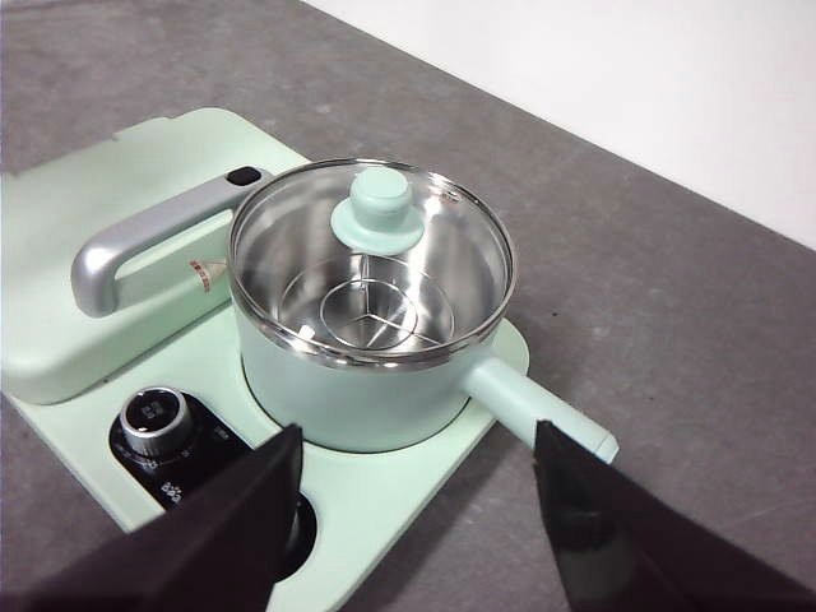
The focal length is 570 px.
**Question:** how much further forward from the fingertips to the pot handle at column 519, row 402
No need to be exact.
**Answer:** 15 centimeters.

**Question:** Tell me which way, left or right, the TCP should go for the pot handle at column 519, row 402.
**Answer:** Right.

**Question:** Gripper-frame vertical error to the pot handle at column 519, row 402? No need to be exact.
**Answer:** Down: 8 centimeters.

